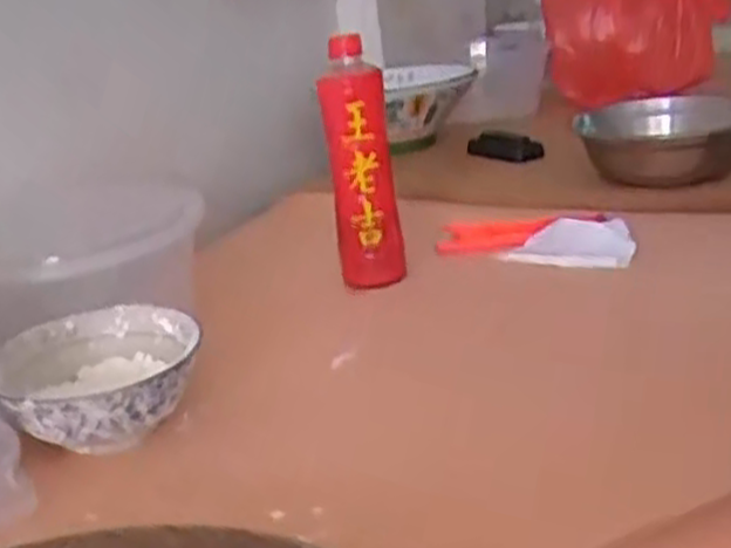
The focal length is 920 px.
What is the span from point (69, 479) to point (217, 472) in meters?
0.094

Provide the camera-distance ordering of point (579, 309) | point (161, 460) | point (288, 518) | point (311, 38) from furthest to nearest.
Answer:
point (311, 38) → point (579, 309) → point (161, 460) → point (288, 518)

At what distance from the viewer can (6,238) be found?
867 millimetres

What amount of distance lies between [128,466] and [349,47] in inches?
16.22

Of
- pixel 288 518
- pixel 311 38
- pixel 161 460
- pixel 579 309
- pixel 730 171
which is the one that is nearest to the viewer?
pixel 288 518

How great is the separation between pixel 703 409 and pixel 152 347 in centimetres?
51.3

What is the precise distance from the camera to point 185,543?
45.3cm

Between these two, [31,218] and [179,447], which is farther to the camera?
[31,218]

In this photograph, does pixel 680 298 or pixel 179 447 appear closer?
pixel 179 447

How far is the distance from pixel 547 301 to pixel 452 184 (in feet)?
1.013

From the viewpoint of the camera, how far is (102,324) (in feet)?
2.323

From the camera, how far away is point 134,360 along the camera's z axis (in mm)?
698

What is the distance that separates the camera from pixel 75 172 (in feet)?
2.933

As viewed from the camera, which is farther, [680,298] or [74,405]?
[680,298]

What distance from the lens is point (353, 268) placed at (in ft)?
2.899

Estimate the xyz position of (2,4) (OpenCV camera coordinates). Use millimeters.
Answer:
(-354, -264, 893)

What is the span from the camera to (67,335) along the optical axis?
697mm

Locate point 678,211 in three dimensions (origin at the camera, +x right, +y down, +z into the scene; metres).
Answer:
(0.323, -0.065, 0.959)

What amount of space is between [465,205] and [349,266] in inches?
8.54

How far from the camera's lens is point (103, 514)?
555 mm

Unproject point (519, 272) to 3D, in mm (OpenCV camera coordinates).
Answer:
(144, -2, 864)

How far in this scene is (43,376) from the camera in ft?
2.205

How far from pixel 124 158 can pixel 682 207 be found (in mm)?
571
